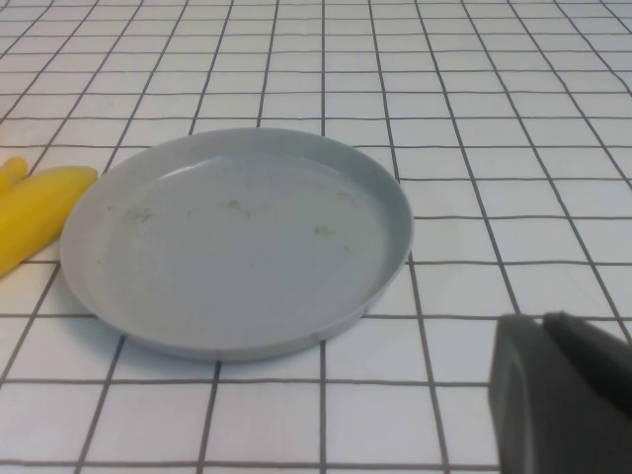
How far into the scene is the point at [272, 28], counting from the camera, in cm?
63.2 centimetres
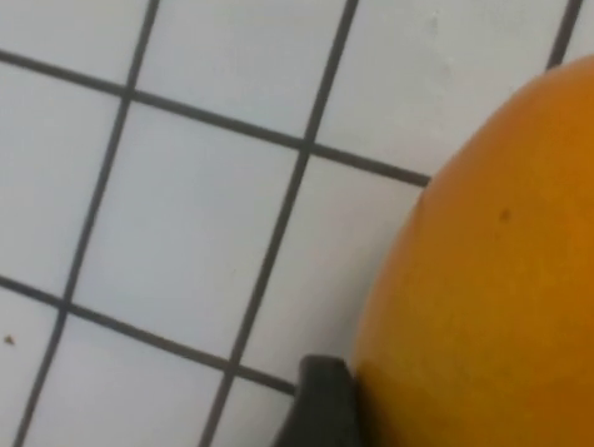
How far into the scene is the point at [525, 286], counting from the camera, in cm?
7.8 centimetres
